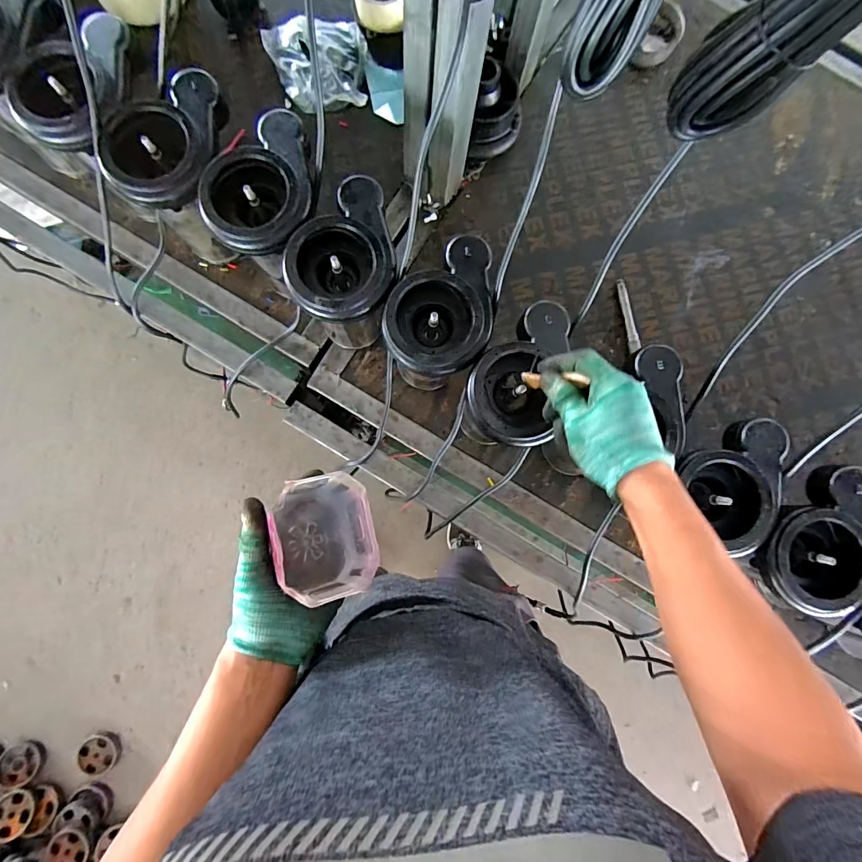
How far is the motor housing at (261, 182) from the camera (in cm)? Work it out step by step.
Edge pixels: (266, 111), (266, 256)
Physical span ≈ 16.9 cm
Span in pixels = 256 - 111 = 145 px
Focal length ≈ 410 px
Distance from the camera = focal length × physical span / span in pixels = 410 × 16.9 / 145 = 47.8 cm
